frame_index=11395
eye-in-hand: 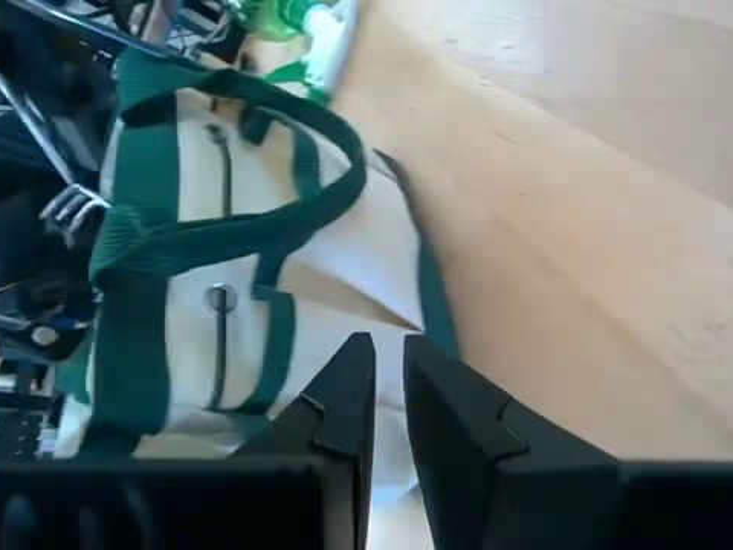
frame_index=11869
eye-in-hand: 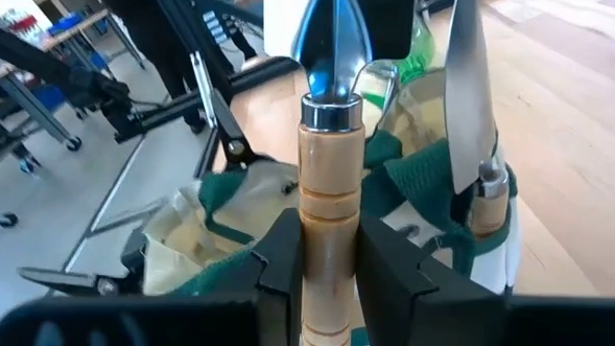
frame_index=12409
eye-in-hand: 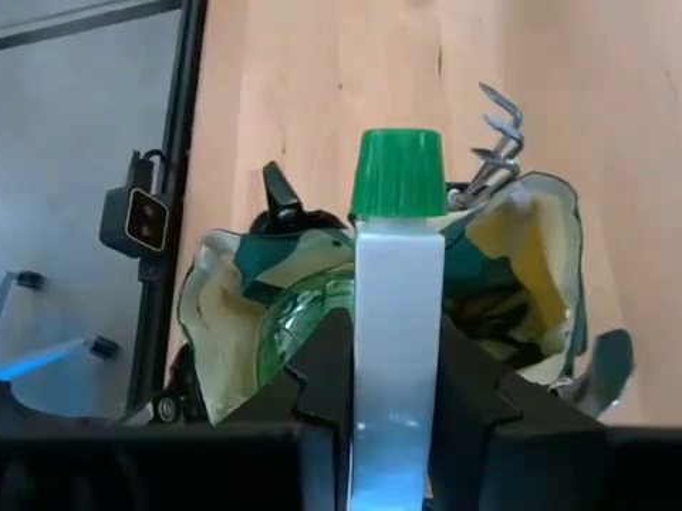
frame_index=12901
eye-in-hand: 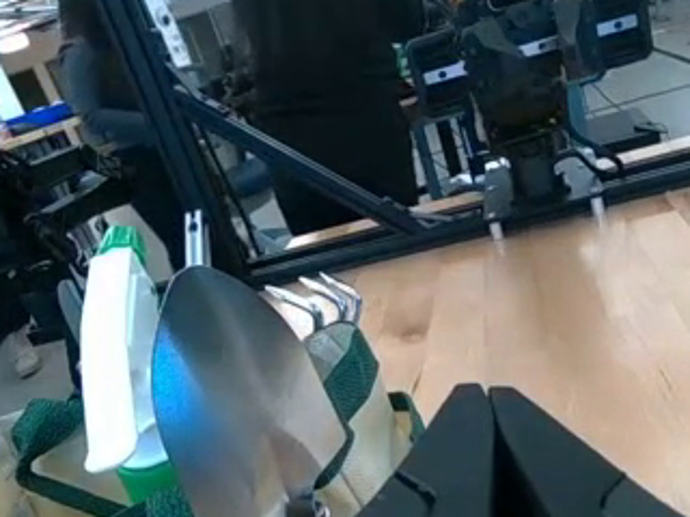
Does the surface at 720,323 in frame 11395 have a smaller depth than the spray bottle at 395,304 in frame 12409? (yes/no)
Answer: no
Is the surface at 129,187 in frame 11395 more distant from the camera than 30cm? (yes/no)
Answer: no
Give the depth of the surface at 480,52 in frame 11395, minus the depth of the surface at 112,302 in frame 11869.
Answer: 22.1cm
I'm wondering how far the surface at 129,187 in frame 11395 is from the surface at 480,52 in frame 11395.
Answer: approximately 19.1cm
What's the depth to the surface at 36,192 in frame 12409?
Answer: approximately 158.8cm
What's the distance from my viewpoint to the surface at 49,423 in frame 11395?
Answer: approximately 365.7cm
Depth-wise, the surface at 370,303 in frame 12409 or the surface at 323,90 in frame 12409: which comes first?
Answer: the surface at 370,303 in frame 12409
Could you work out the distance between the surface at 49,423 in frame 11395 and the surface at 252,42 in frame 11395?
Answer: approximately 407.0cm
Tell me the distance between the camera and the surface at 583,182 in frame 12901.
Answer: approximately 72.4cm
